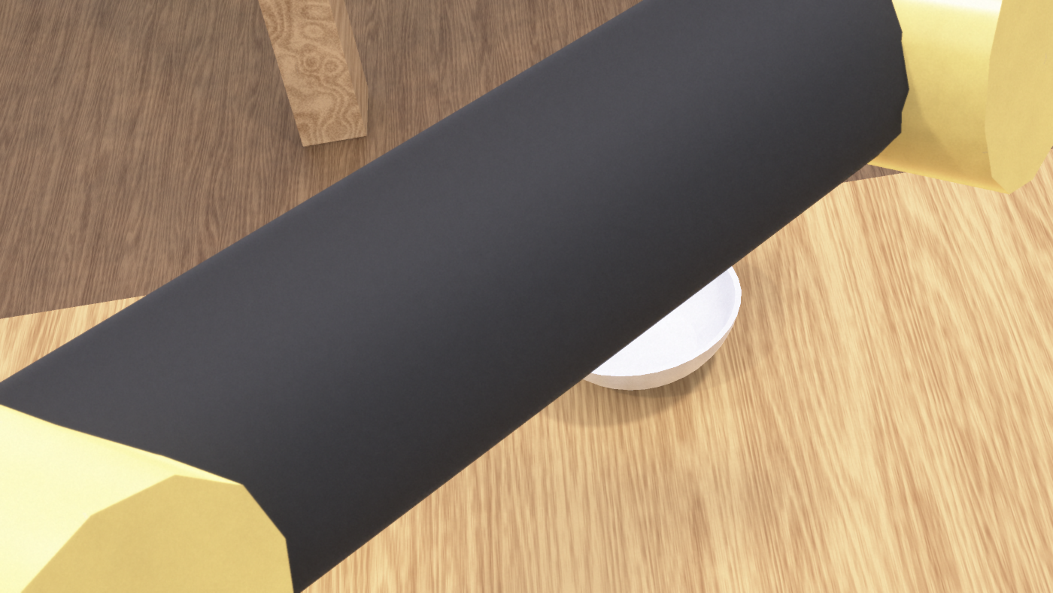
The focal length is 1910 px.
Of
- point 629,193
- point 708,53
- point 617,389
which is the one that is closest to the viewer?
point 629,193

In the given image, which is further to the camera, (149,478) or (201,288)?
(201,288)

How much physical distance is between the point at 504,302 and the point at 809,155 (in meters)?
0.117

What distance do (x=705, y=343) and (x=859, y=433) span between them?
0.098m

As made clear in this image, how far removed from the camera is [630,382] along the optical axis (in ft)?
3.102

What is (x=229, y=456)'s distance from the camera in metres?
0.393

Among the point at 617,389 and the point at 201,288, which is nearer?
the point at 201,288

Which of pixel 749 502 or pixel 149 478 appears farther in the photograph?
pixel 749 502

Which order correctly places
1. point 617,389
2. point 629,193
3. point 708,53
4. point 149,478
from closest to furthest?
point 149,478 → point 629,193 → point 708,53 → point 617,389

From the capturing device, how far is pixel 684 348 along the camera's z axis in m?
0.992

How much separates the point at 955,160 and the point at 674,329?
17.91 inches

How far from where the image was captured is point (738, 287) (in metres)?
0.974

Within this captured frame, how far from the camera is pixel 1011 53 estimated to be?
0.541 m

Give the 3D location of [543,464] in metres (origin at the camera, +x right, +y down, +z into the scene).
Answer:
(0.008, 0.084, 0.952)

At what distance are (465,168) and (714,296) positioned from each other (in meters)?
0.555

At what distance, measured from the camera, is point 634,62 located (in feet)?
1.611

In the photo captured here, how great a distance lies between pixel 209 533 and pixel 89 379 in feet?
0.157

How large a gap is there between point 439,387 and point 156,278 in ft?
5.735

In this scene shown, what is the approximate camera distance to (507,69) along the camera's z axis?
2321 millimetres

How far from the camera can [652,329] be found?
100.6 centimetres

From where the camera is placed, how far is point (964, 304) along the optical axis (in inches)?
38.83

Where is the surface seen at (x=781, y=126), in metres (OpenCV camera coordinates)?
(0.067, -0.045, 0.504)

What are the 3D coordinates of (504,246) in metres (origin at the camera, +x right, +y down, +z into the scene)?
(-0.005, -0.012, 0.444)
